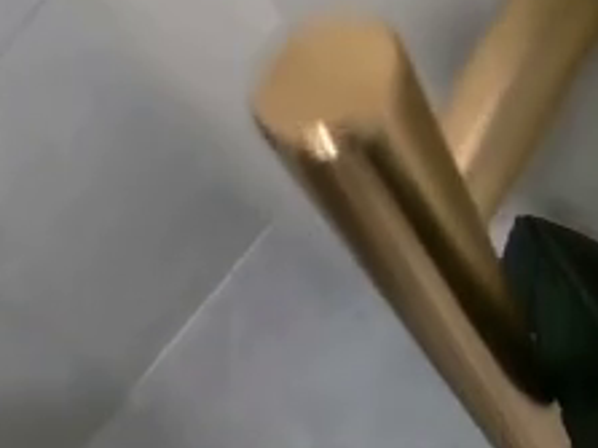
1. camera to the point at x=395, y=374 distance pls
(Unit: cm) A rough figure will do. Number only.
84
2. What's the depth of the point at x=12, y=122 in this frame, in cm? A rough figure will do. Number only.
65
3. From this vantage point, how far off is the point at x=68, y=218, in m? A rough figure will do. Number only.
0.74
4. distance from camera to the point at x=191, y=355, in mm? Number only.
925
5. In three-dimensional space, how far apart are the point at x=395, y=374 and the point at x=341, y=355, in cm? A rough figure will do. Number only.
6
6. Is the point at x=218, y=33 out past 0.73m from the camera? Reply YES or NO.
NO.
